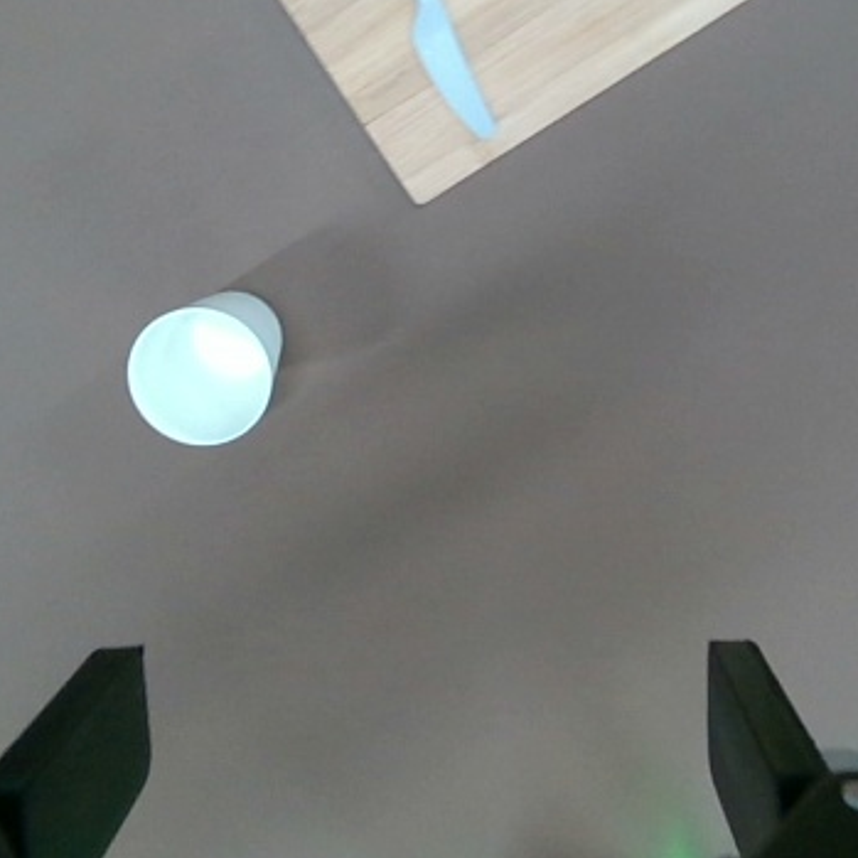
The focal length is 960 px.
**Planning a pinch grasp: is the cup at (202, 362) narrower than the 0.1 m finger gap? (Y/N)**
Y

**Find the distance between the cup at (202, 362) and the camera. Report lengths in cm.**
Approximately 50.9 cm.

